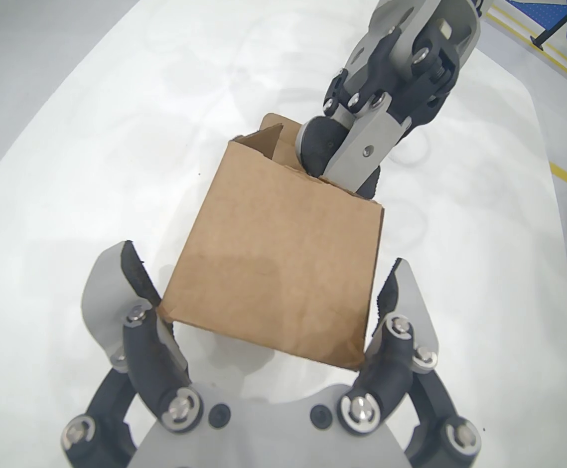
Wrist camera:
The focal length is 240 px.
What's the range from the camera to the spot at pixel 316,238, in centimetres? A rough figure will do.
11 cm
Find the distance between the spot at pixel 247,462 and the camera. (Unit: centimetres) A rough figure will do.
5 cm
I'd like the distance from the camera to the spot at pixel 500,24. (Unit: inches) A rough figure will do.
82 in
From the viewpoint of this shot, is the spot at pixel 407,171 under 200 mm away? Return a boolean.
false
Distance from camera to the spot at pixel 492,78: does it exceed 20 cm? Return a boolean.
true
